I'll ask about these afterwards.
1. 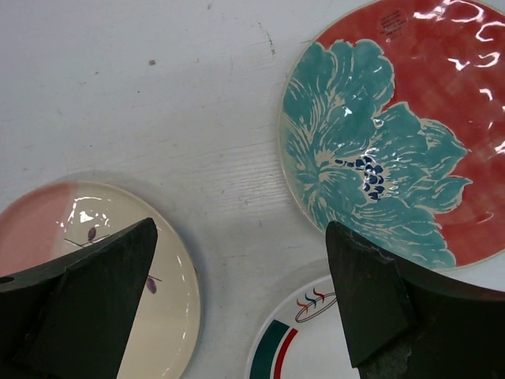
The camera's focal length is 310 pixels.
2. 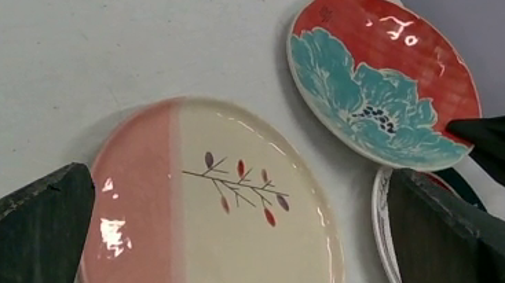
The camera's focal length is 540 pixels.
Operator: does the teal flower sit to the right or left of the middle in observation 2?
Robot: right
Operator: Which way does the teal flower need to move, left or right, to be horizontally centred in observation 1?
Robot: left
